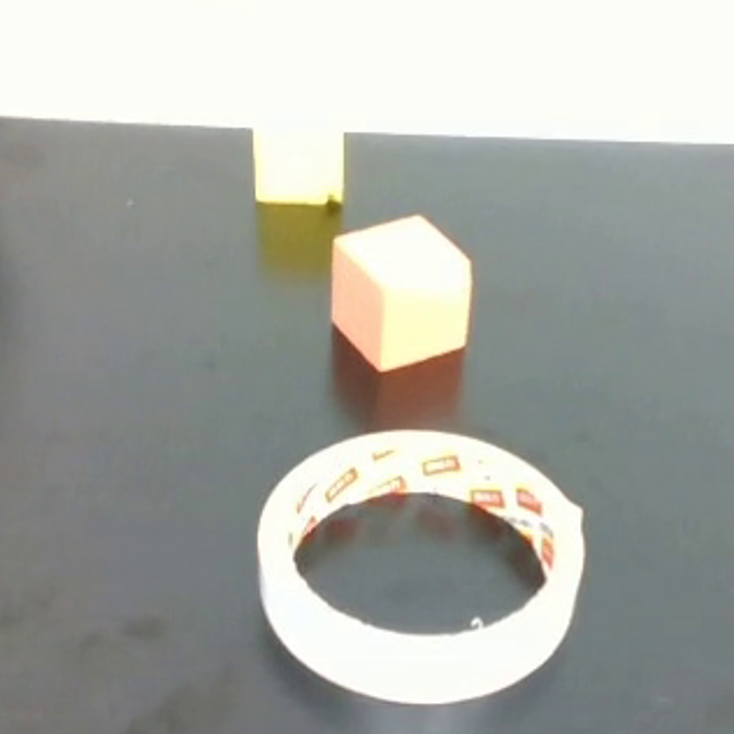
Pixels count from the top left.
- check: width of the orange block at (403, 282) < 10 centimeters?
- Yep.
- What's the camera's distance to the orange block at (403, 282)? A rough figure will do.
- 47 centimeters.
